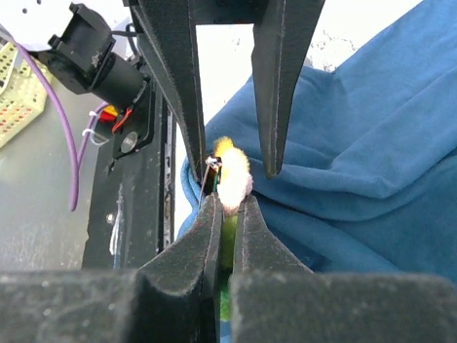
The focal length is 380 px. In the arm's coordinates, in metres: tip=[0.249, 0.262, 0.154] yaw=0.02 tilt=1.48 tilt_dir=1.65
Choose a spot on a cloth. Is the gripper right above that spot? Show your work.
Cloth: at (422, 161)
Where the gripper would land: (236, 204)
Offset right in the picture ≈ 0.058 m
Offset up in the picture ≈ 0.056 m
Picture right, in the arm's axes = (cos(yaw), sin(yaw)) = (cos(0.02), sin(0.02)) = (1.000, 0.020)
Picture up, in the arm's axes = (-sin(yaw), cos(yaw)) = (-0.020, 1.000)
Move = offset right * picture right + offset up * picture up = 0.058 * (1.000, 0.020) + 0.056 * (-0.020, 1.000) = (0.057, 0.057) m
New position = tip + move = (0.249, 0.262) + (0.057, 0.057) = (0.306, 0.319) m
Length of the move = sqrt(0.057^2 + 0.057^2) = 0.081 m
Lined up (within 0.02 m)? 0.081 >= 0.02, so no
